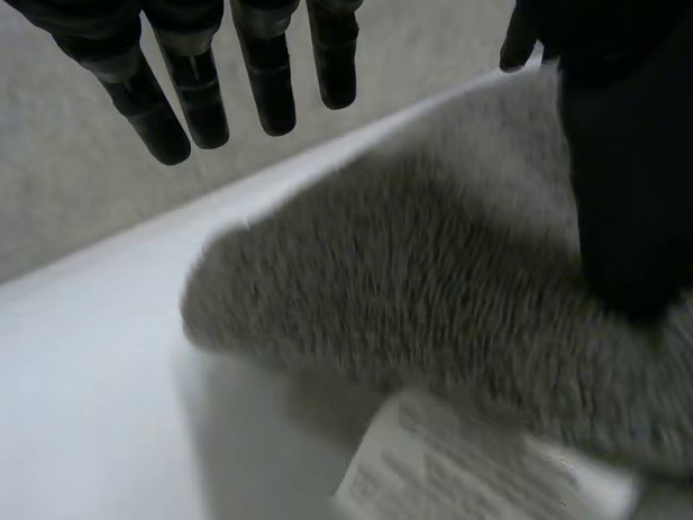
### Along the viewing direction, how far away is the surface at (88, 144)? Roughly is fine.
About 22 inches

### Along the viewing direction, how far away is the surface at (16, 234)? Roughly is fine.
About 22 inches

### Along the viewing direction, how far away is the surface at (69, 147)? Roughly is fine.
About 22 inches

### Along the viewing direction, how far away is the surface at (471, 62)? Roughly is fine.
About 32 inches

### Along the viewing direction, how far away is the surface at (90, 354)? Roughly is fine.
About 15 inches

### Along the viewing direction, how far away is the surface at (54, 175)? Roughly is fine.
About 22 inches

